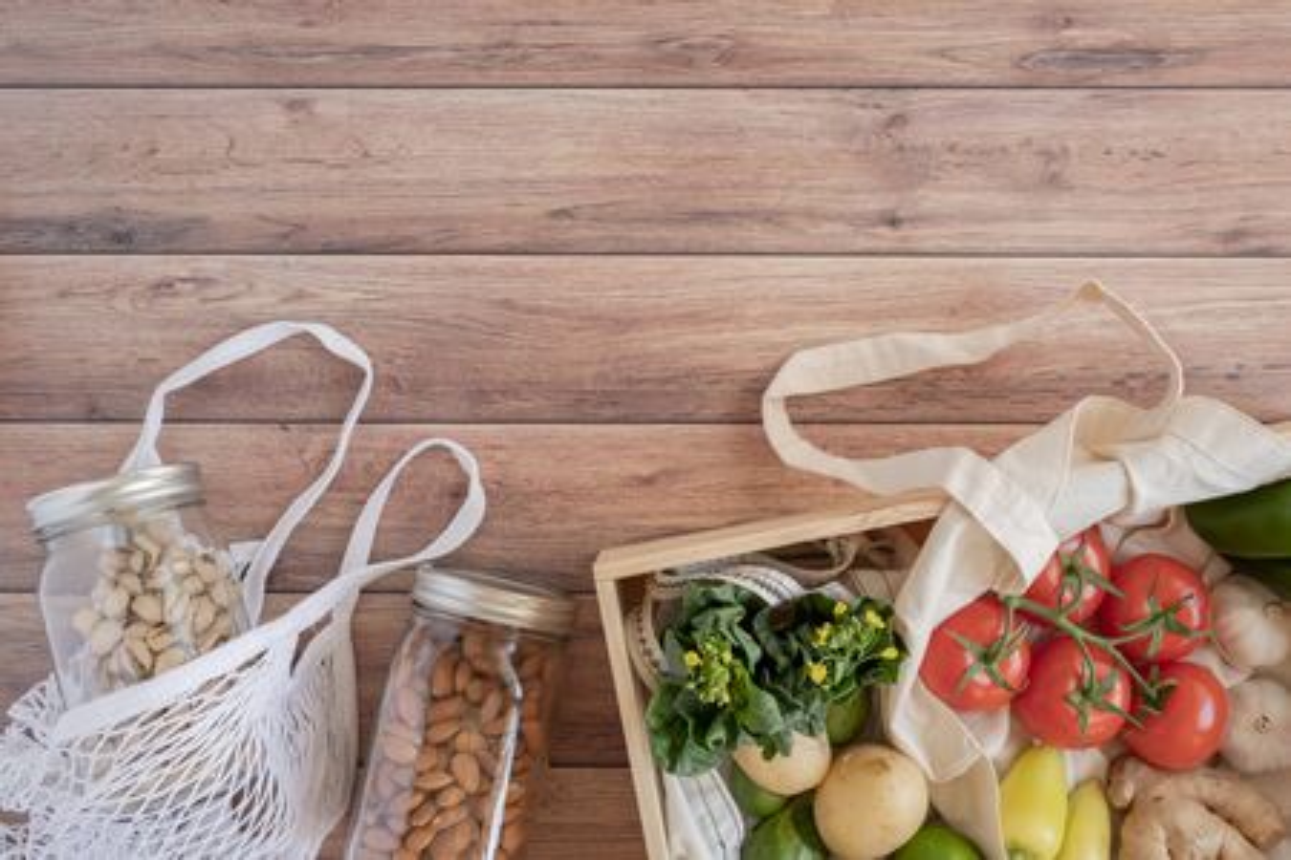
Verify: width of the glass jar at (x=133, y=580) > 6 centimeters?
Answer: Yep.
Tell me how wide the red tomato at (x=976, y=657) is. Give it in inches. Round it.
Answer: 2
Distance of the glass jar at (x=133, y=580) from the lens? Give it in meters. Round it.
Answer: 1.05
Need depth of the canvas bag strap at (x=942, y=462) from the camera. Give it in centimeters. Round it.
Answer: 106
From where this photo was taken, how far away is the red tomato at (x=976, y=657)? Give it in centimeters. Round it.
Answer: 106
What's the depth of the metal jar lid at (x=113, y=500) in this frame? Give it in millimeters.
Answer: 1042
